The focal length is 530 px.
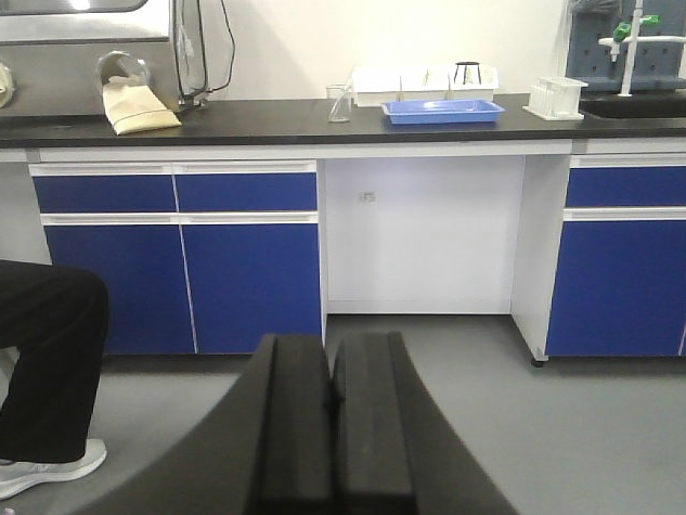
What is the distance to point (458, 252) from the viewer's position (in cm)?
186.3

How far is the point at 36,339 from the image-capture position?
1.10 m

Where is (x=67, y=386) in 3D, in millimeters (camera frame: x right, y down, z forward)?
(-601, 282, 1175)

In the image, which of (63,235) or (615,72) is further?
(615,72)

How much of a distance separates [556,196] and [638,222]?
21.6 cm

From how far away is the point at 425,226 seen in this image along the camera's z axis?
72.00 inches

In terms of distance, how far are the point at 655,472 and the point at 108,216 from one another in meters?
1.53

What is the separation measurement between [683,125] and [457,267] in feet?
2.59

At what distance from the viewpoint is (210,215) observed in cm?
146.8

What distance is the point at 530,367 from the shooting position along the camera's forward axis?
1.70 metres

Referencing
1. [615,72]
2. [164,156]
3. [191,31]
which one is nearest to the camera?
[164,156]

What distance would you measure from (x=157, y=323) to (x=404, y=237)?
85.1 cm

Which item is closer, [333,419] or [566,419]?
[333,419]

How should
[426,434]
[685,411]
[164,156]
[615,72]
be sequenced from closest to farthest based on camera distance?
1. [426,434]
2. [164,156]
3. [685,411]
4. [615,72]

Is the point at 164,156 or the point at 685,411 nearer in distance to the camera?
the point at 164,156

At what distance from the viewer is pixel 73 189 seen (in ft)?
4.74

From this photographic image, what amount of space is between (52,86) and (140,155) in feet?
1.29

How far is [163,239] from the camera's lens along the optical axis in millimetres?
1501

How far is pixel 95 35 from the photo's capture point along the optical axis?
1.42 metres

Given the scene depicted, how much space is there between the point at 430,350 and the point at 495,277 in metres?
0.36

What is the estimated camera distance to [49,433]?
119.6 cm

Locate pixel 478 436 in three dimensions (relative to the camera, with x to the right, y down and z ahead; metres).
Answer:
(0.352, 0.465, 1.426)

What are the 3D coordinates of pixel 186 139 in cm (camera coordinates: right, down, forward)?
(-40.5, -30.7, 136.9)
